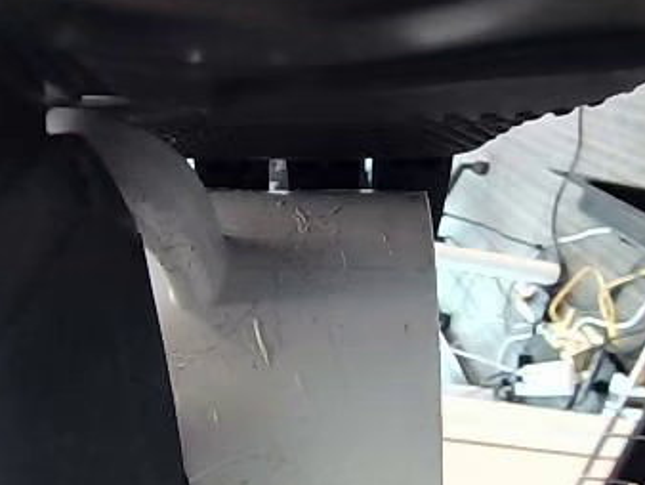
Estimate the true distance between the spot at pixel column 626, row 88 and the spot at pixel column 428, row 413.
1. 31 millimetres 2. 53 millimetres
2
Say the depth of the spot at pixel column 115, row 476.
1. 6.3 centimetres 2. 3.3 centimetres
1
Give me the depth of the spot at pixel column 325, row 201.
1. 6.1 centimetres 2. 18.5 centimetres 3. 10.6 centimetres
3
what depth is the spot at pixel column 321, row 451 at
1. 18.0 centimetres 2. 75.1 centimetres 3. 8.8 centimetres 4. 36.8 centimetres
3
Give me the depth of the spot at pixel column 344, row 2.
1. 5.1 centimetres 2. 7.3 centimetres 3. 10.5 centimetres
1
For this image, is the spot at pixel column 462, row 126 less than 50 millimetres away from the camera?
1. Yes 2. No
2
